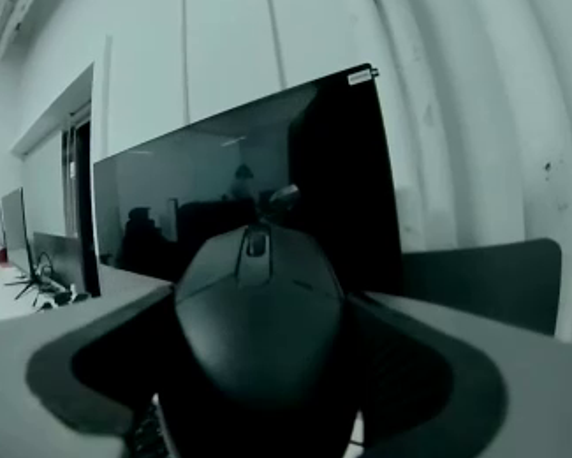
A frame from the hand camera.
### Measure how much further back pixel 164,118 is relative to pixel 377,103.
18.5 inches

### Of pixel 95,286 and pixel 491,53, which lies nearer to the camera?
pixel 491,53

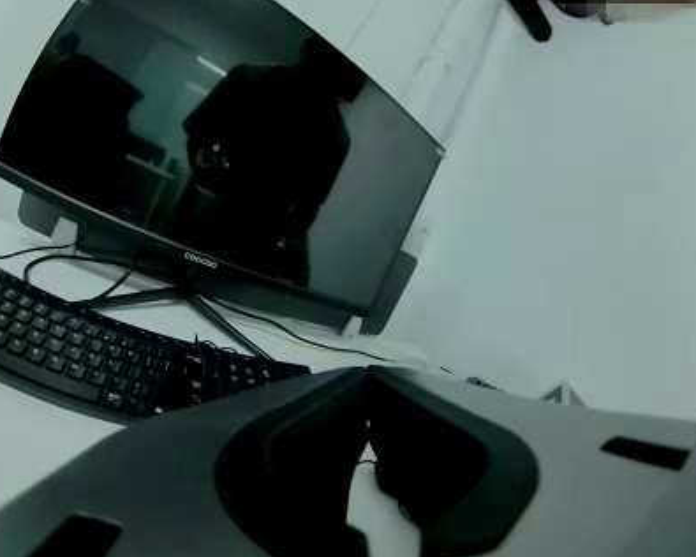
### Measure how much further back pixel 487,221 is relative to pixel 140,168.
23.8 inches

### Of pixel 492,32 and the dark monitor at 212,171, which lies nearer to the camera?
the dark monitor at 212,171

